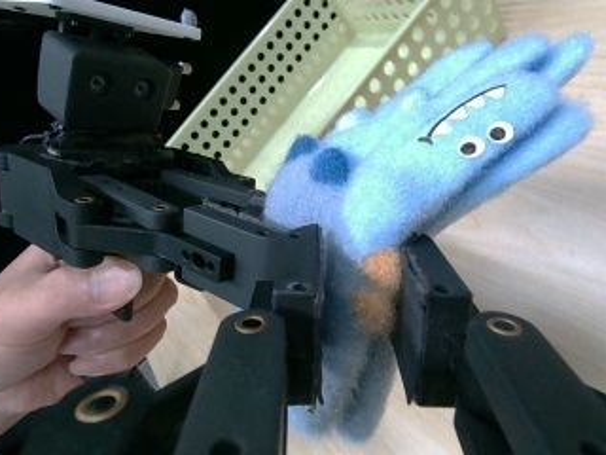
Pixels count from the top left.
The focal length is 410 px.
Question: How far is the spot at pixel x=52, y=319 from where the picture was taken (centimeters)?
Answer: The camera is 15.7 centimeters from the spot at pixel x=52, y=319.

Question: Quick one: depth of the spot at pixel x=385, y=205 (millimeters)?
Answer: Roughly 90 millimeters.

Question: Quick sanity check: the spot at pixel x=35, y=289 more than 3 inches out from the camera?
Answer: Yes.

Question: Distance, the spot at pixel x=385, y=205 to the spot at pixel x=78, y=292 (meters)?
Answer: Roughly 0.118 meters in a straight line.

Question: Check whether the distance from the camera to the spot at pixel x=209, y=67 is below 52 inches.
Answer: Yes.

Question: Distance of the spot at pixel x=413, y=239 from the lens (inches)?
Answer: About 3.7 inches from the camera.

